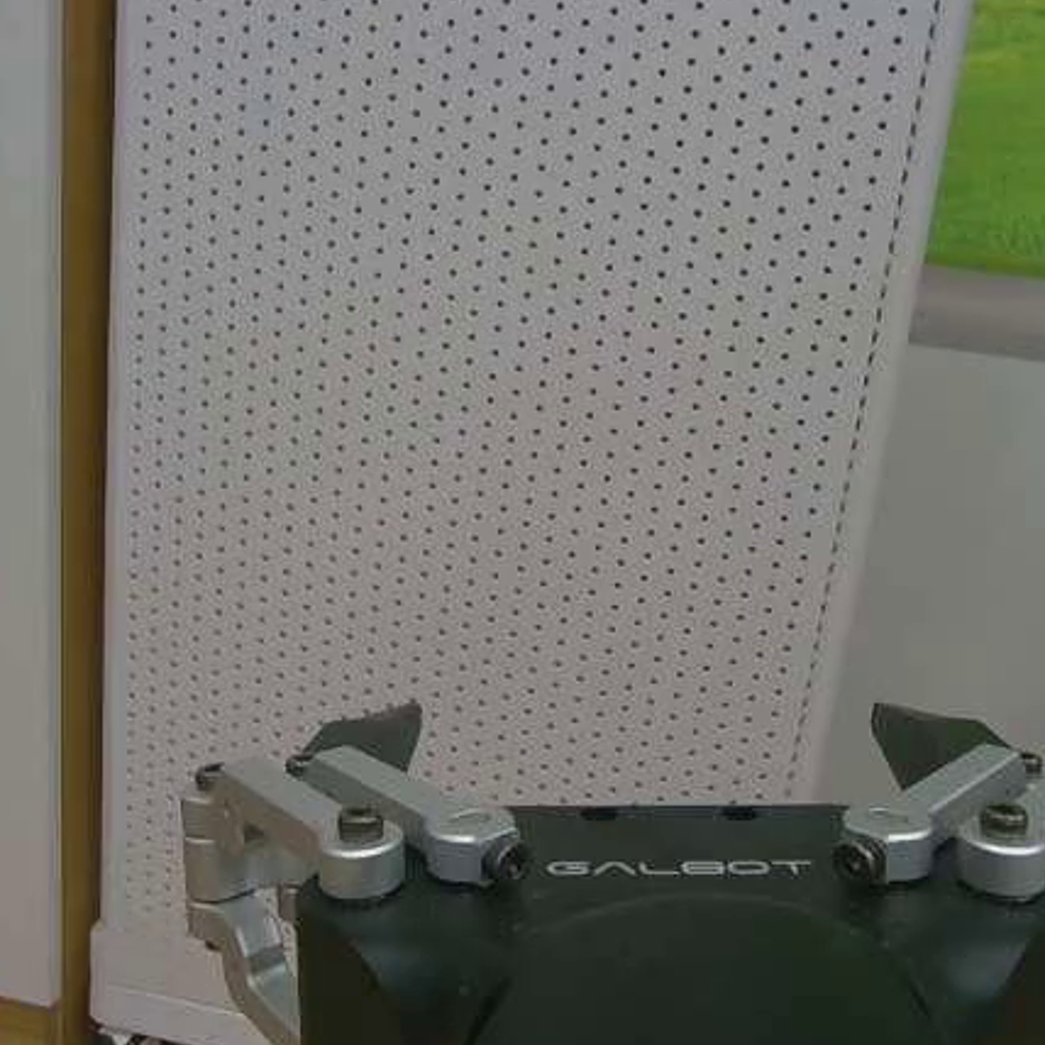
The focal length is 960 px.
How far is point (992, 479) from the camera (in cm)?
107.2
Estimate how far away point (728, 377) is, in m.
0.61
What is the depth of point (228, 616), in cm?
70.8
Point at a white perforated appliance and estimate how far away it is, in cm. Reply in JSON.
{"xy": [523, 213], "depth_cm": 61.3}
